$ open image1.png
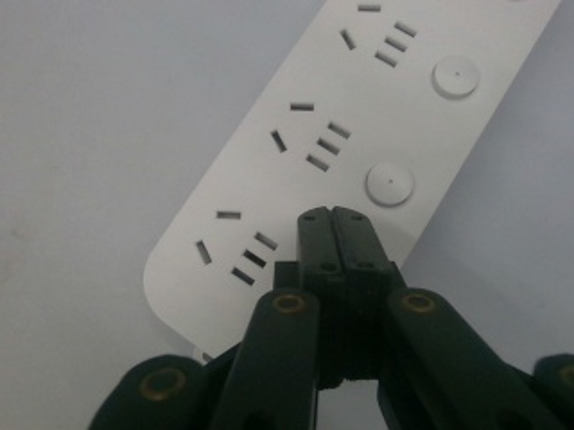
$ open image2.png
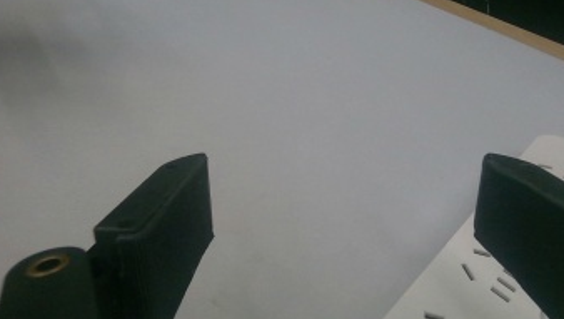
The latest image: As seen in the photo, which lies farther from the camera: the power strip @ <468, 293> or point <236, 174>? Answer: That would be point <236, 174>.
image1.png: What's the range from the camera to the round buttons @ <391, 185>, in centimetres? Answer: The depth is 11.9 cm.
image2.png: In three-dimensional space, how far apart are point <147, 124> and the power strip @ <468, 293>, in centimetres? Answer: About 22.0 cm.
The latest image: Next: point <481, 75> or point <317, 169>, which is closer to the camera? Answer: Going with point <317, 169>.
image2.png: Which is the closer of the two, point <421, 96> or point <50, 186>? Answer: Should be point <50, 186>.
